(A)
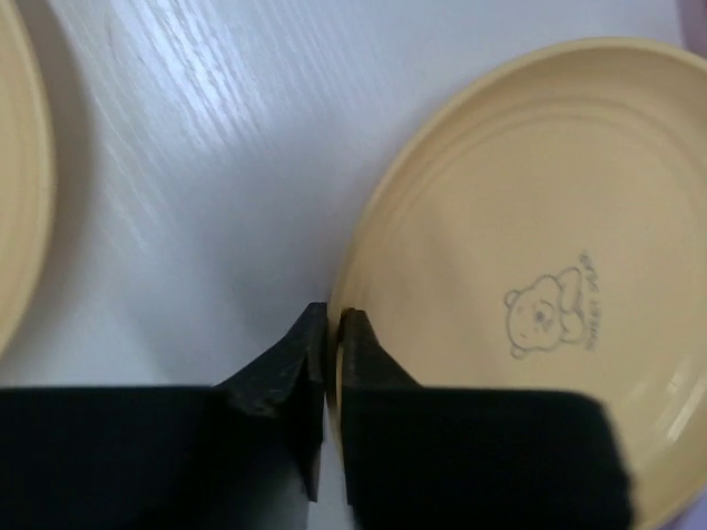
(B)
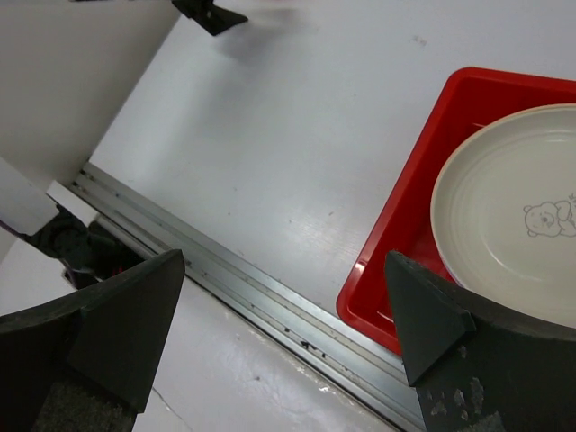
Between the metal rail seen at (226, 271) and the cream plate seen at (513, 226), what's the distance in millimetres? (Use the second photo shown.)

approx. 353 mm

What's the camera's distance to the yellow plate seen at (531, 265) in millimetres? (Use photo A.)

approx. 163 mm

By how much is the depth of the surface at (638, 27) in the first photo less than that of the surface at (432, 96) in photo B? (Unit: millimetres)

285 mm

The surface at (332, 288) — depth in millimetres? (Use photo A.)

approx. 159 mm

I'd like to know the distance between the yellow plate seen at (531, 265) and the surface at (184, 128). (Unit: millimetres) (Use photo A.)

approx. 130 mm

